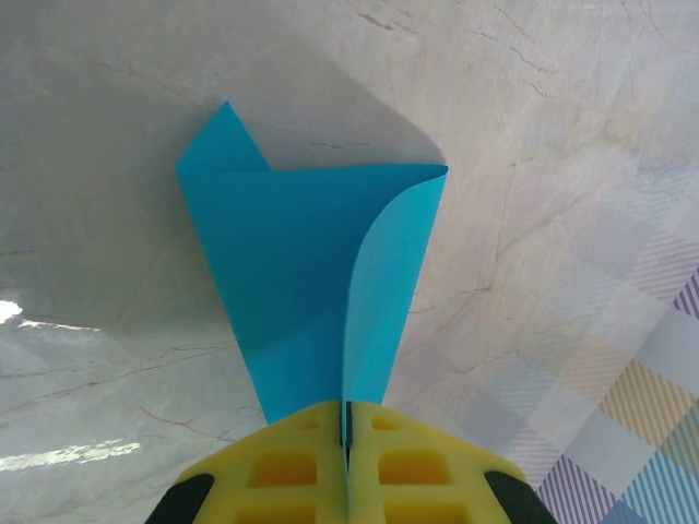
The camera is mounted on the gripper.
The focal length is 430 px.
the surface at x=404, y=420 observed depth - 79 millimeters.
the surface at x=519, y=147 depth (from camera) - 146 millimeters.
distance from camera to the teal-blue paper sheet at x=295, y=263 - 104 millimeters.
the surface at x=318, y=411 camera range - 83 millimeters.
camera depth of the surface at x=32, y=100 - 62 millimeters.
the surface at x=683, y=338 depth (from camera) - 552 millimeters.
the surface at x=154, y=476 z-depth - 116 millimeters.
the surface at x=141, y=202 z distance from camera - 79 millimeters.
